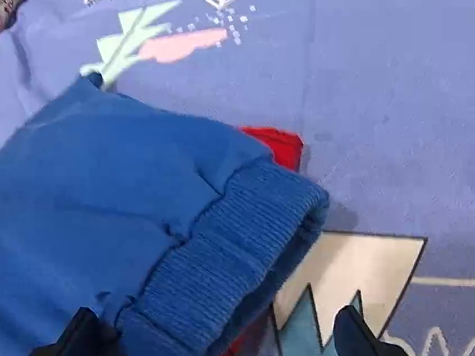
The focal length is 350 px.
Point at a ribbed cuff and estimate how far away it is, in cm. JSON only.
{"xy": [213, 283], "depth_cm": 11.5}
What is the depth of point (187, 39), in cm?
30.1
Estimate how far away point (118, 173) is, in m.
0.154
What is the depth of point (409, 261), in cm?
14.9
